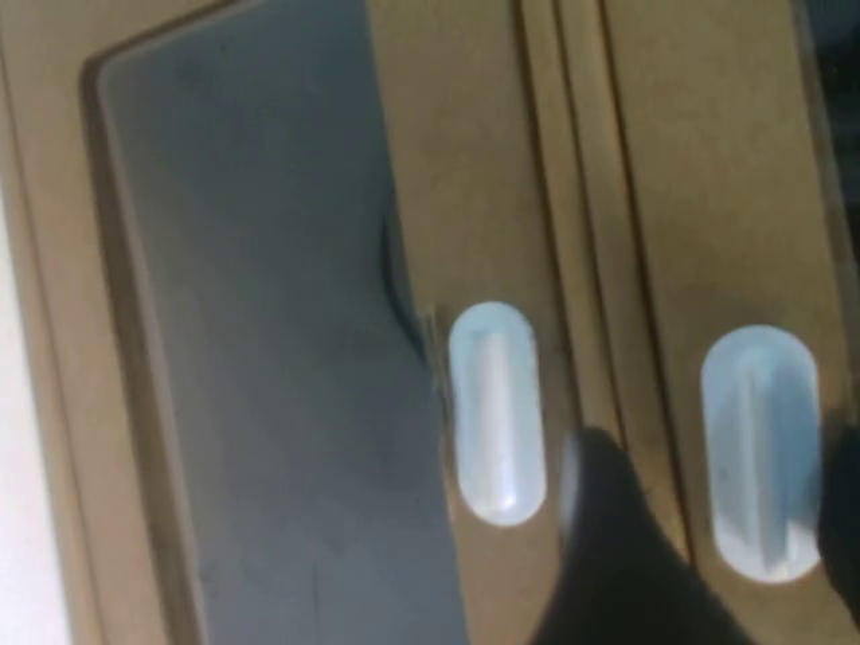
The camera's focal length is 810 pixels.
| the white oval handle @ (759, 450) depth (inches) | 4 |
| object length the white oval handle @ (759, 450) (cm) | 4 |
